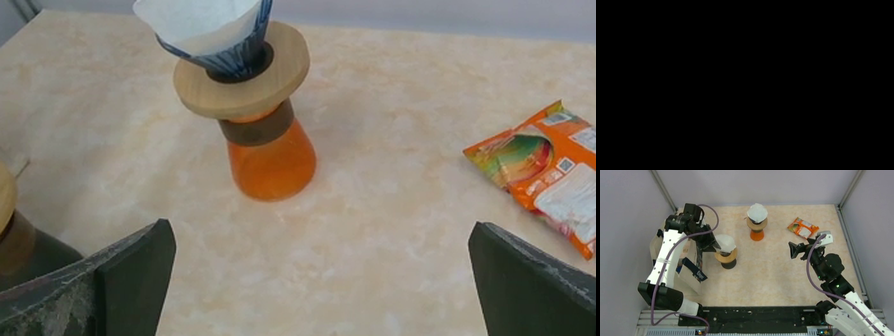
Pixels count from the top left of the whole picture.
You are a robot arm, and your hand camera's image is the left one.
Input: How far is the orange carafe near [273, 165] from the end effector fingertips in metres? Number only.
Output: 0.337
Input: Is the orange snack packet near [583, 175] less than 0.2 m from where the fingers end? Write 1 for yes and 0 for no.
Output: 0
